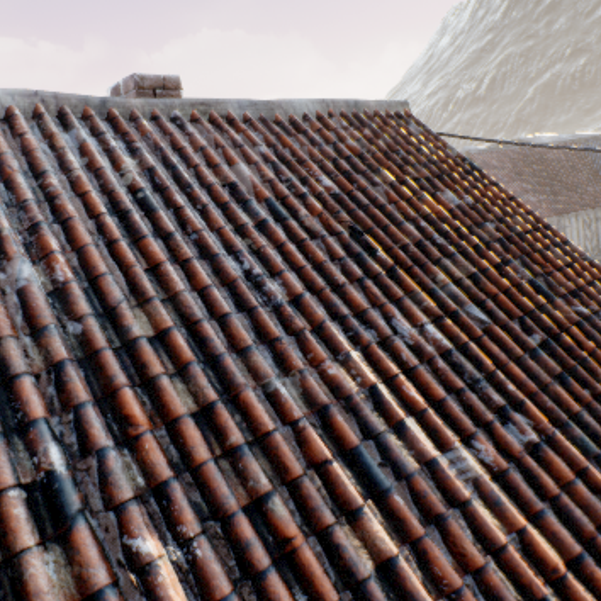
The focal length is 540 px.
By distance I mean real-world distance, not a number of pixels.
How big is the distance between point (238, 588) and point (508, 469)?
5.33 feet

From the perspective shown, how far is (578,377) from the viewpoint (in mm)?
4044

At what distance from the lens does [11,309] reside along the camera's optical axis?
2.41 m

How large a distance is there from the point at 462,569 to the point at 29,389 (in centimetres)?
202

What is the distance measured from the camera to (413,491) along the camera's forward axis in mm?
2770

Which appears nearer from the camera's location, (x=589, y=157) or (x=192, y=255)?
(x=192, y=255)

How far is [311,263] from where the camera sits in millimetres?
3664

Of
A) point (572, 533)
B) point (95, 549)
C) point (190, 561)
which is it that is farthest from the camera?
point (572, 533)

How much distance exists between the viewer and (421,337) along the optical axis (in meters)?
3.65

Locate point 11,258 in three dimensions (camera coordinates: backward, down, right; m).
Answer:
(-2.54, -0.21, -1.46)

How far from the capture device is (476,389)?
11.5 ft

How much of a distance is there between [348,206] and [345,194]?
24cm

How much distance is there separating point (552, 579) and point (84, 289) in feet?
8.42

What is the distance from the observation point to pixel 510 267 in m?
4.75

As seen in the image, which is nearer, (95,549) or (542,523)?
(95,549)

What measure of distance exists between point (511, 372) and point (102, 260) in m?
2.63

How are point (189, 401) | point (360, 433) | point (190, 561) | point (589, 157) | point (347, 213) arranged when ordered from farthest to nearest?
1. point (589, 157)
2. point (347, 213)
3. point (360, 433)
4. point (189, 401)
5. point (190, 561)

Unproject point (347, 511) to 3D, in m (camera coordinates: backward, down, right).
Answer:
(-2.54, 0.90, 0.18)

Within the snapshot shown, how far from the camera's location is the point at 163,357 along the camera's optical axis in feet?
8.61

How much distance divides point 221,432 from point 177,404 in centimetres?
23

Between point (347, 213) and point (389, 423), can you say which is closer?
point (389, 423)

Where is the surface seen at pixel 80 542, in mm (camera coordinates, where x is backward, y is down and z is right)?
(-1919, 839, -782)

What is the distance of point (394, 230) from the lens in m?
4.35
